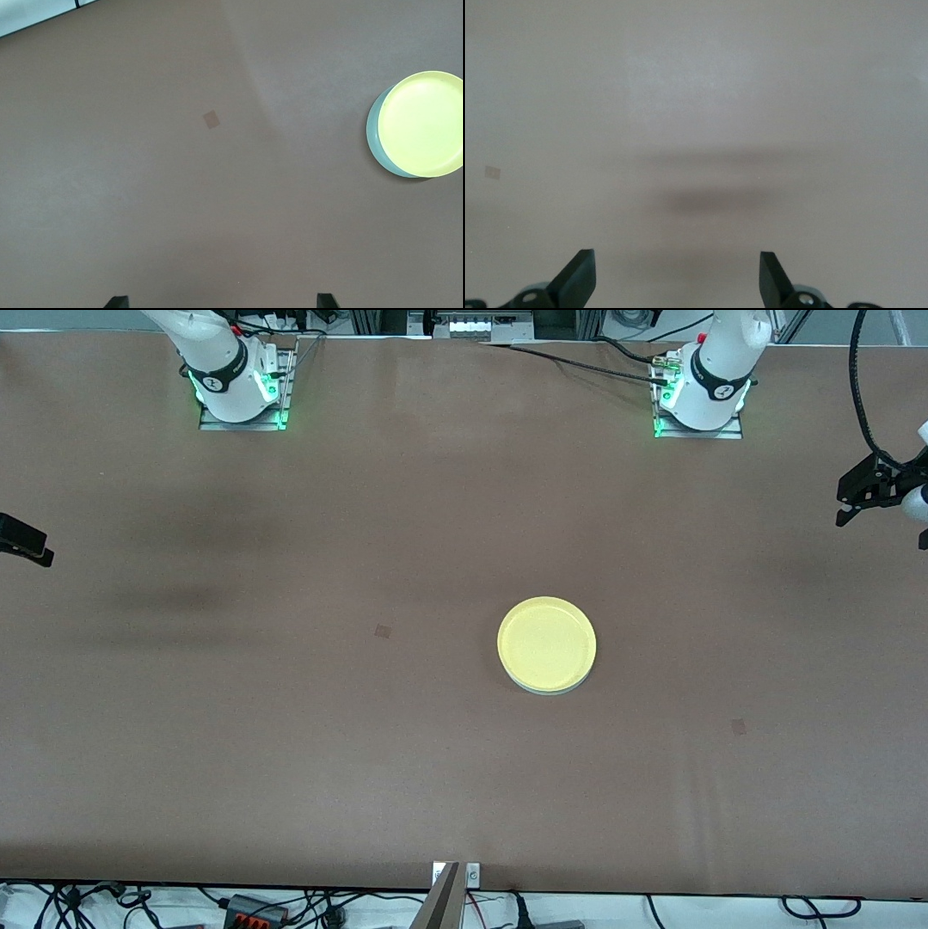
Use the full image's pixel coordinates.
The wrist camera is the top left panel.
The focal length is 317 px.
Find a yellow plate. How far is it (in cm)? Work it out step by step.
Location: (432, 123)
Opposite edges: (425, 72), (425, 177)
Apparent size = 177 - 72 = 105 px
True size ≈ 18.4 cm
Depth = focal length × true size / apparent size = 317 × 18.4 / 105 = 55.6 cm
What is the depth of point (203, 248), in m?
0.612
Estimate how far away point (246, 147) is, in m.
0.596
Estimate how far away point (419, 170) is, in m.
0.564
